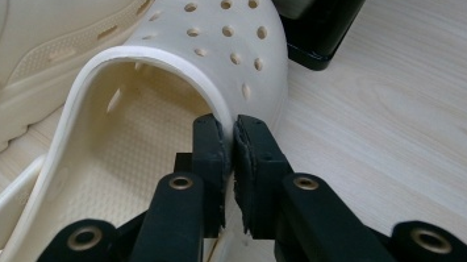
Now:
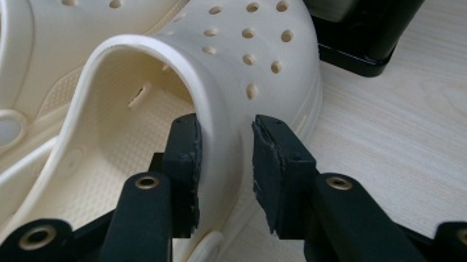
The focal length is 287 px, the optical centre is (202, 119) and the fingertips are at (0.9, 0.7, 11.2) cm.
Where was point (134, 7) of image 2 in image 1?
out of view
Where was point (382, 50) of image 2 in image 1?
[327, 48]
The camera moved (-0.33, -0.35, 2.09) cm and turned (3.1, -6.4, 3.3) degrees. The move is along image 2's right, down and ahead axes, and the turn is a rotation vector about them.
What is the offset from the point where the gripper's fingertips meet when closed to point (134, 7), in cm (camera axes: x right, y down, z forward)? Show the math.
In image 1: out of view, so can't triangulate
Estimated depth ≈ 18.7 cm
Right of the camera = (x - centre x) · depth / focal length = (134 - 202) · 18.7 / 287 = -4.4 cm
Down from the camera = (y - centre y) · depth / focal length = (7 - 119) · 18.7 / 287 = -7.3 cm
From the fingertips = (right, down, depth) - fingertips = (-4.4, -7.3, 18.7) - (0.9, 0.7, 11.2) = (-5.3, -8.0, 7.5) cm
Would closing now pinch that exact spot? no
